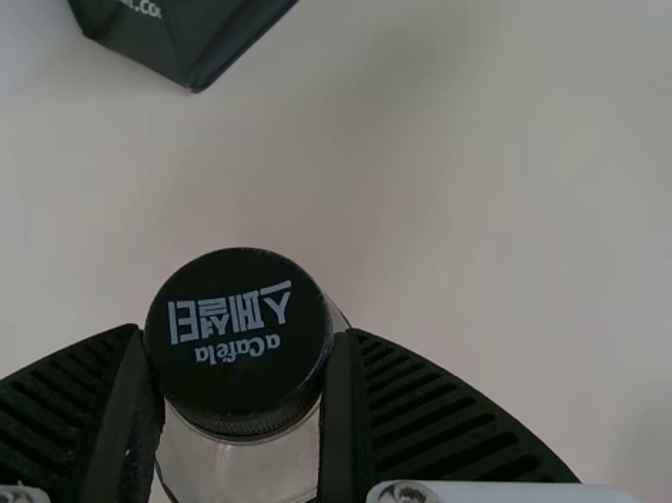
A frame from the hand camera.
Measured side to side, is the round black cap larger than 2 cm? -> Yes
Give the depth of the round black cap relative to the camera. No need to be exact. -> Approximately 12 cm
